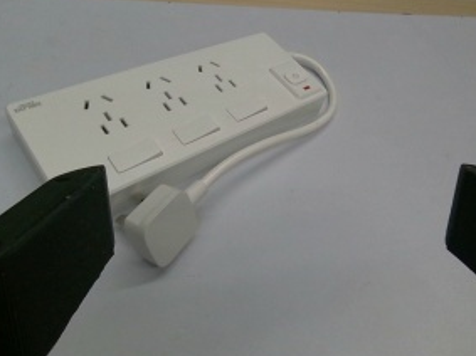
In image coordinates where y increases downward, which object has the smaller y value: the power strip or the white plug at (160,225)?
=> the power strip
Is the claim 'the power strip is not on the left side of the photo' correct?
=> no
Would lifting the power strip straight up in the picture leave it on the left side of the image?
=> yes
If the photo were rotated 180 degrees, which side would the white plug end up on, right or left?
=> right
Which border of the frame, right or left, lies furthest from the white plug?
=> right
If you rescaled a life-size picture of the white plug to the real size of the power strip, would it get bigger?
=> yes
